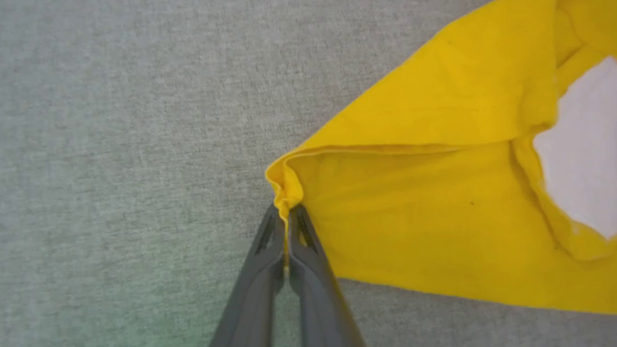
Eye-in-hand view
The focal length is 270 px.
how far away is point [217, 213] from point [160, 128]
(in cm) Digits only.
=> 3.7
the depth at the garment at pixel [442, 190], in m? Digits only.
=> 0.105
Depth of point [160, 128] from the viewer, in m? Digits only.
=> 0.096
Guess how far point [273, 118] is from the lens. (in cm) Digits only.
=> 10.1
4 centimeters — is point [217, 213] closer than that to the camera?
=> No
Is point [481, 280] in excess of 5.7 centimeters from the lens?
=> Yes
